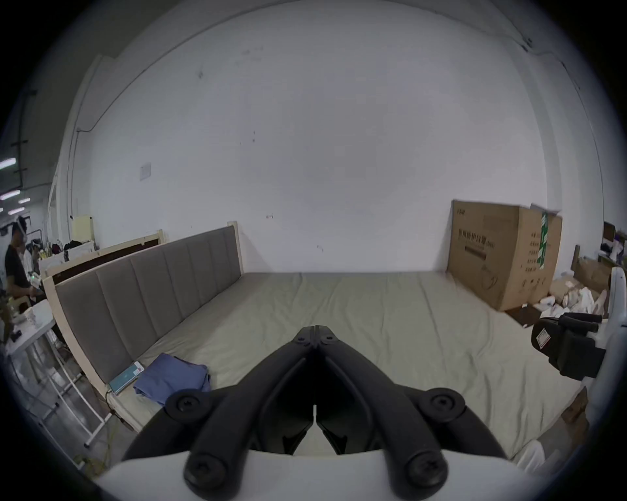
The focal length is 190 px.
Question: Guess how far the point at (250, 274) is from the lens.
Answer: It's about 1.264 m away.

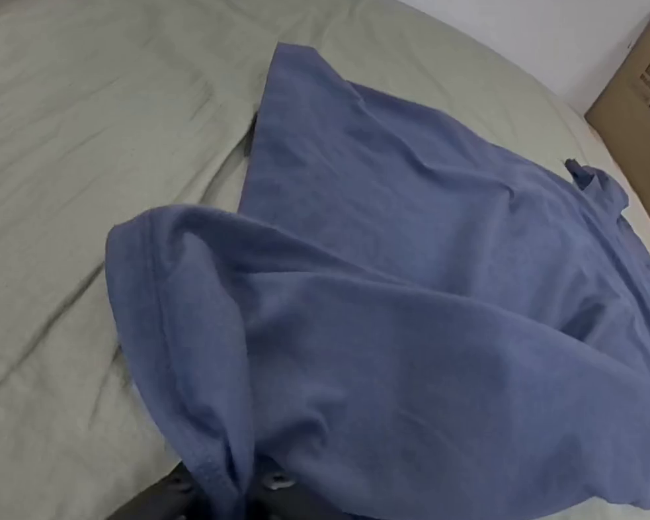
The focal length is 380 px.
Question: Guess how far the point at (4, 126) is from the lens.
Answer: It's about 0.165 m away.

